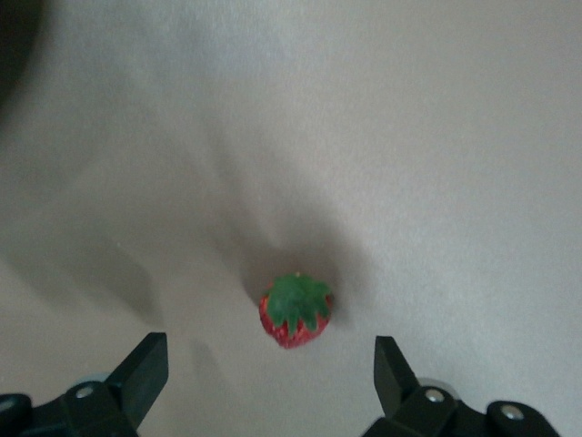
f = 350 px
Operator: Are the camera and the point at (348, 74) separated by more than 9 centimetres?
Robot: Yep
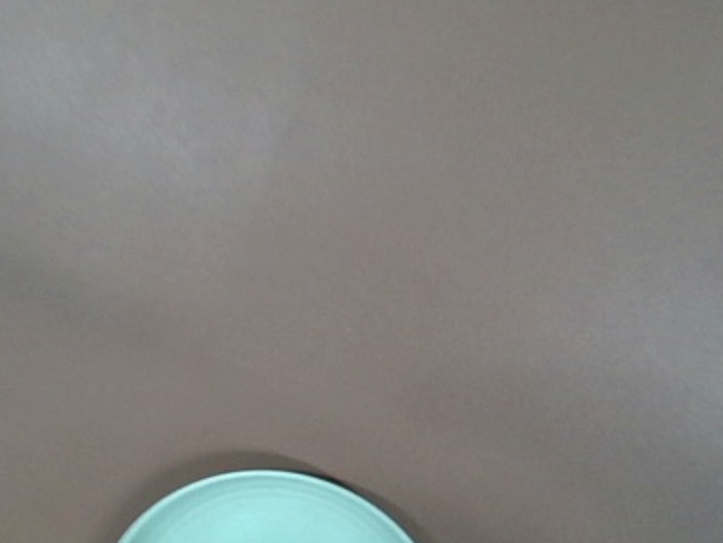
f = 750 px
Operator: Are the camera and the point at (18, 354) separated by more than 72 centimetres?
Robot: Nope
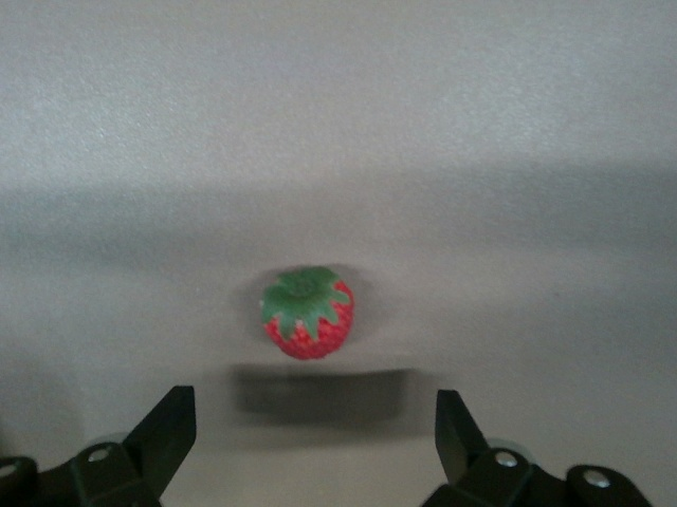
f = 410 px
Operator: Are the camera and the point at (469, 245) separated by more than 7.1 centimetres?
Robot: Yep
